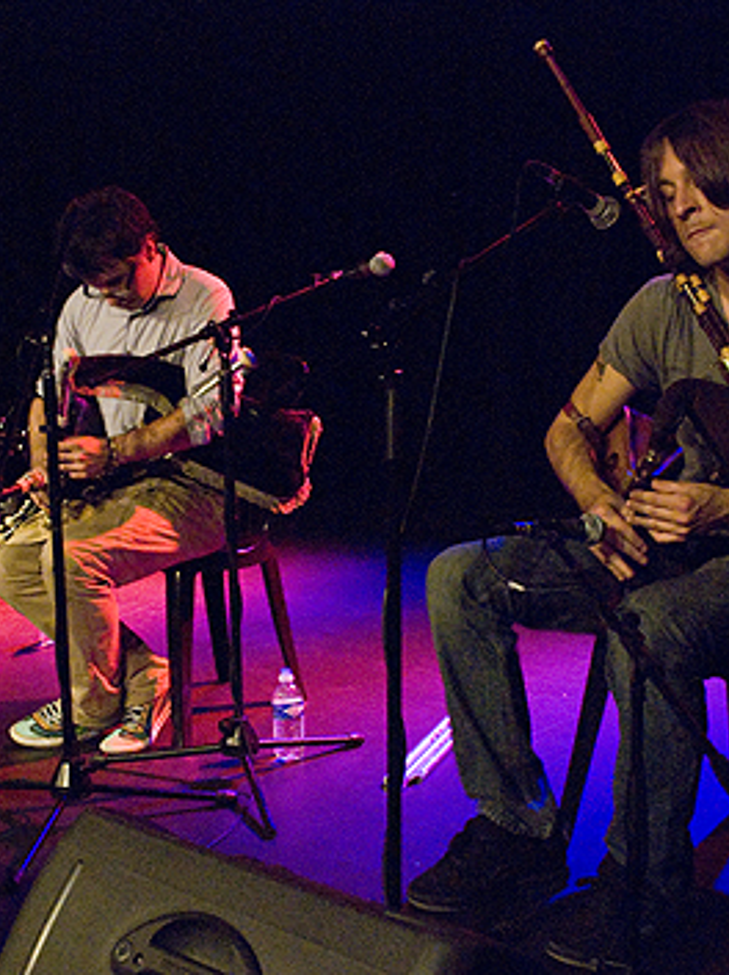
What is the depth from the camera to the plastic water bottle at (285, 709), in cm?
326.0
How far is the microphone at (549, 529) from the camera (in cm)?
191.4
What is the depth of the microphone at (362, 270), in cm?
201.8
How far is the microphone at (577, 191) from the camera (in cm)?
192.7
